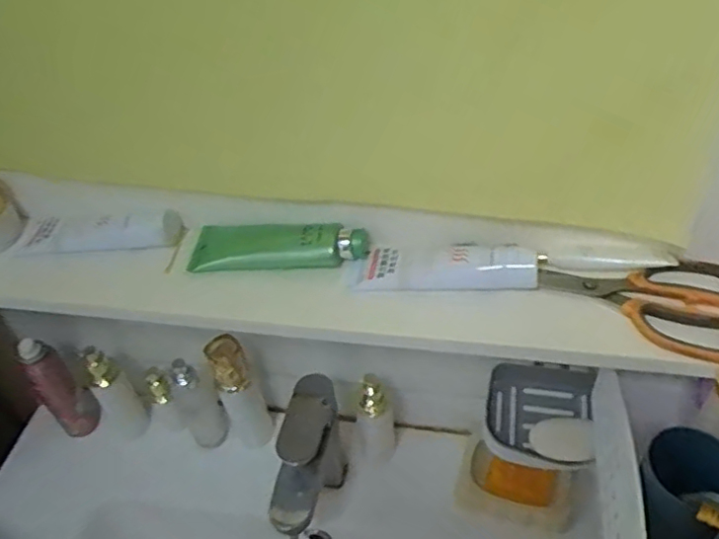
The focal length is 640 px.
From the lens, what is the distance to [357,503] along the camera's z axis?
75.0 cm

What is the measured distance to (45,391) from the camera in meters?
0.747

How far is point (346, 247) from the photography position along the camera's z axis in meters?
0.537

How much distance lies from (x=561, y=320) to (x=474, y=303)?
6.9 centimetres

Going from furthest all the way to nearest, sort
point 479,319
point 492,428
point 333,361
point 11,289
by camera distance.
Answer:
point 333,361
point 492,428
point 11,289
point 479,319

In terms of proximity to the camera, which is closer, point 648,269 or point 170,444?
point 648,269

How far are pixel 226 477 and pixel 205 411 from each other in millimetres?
84

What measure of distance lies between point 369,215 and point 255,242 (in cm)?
10.4

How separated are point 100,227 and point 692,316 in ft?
1.666

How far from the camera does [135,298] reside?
21.26 inches

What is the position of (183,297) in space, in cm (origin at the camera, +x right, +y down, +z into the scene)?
(-14.9, 2.4, 54.1)

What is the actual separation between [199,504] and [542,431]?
41.9 cm

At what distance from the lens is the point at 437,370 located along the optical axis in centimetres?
76.2

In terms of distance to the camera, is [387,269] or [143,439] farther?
[143,439]

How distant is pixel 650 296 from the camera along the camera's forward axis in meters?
0.502

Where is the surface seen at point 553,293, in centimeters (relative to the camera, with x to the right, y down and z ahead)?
(15.4, 1.9, 50.8)

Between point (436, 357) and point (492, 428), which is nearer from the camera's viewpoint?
point (492, 428)

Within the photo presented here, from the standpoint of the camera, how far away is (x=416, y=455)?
75.7cm

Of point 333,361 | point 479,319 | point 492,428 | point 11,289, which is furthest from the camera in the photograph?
point 333,361

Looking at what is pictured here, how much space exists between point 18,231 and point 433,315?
39.6 cm

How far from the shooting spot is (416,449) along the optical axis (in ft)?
2.492

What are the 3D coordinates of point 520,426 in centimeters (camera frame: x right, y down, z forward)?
(16.2, 15.8, 64.0)

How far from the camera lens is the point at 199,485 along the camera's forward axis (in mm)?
780
